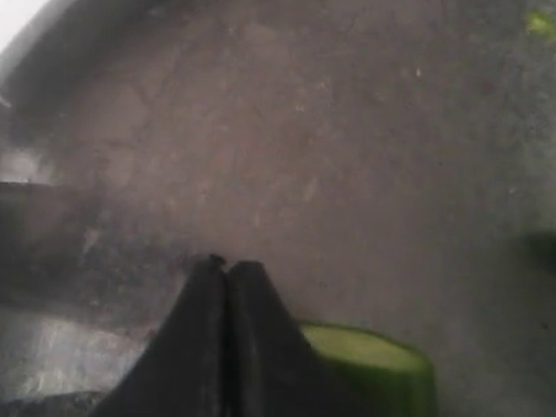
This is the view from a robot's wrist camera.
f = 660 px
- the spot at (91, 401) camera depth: 119 mm
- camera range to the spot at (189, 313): 97 mm
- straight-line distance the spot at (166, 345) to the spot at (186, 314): 9 mm
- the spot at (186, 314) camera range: 97 mm
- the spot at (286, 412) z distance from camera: 75 mm
